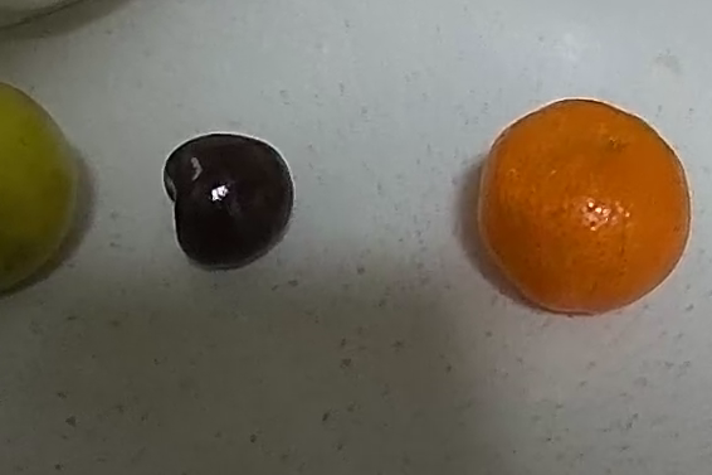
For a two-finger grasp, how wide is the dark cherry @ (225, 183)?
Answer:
Probably around 2.5 centimetres.
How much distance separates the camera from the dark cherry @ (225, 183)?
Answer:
The dark cherry @ (225, 183) sits about 15.6 centimetres away.
